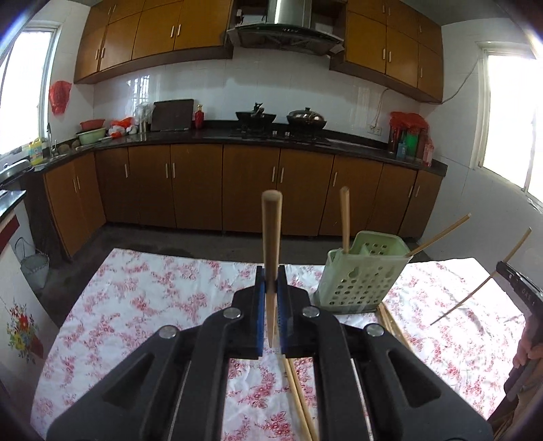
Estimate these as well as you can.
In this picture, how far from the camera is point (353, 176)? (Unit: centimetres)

Around 141.8 centimetres.

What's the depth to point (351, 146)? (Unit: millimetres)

Approximately 1584 millimetres.

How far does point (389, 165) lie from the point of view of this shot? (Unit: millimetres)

About 1376 millimetres.

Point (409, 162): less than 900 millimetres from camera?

no

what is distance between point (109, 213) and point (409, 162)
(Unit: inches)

My estimate is 104.1 inches.

